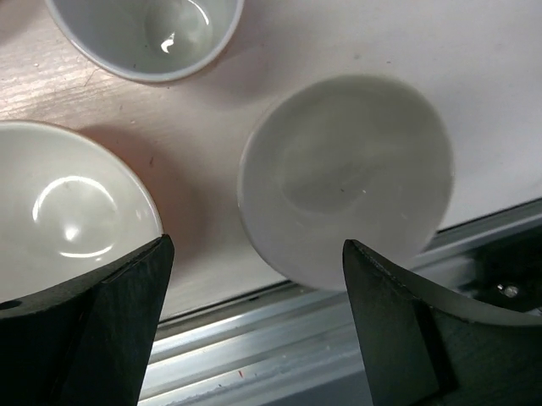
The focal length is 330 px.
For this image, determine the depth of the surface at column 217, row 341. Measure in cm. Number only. 25.3
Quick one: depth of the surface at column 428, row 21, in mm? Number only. 211
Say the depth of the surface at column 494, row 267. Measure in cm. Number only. 25.9
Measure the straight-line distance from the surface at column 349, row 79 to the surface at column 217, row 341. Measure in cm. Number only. 20.6
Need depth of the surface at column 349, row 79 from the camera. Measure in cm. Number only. 15.7
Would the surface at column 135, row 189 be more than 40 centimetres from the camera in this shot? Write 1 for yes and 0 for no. 0
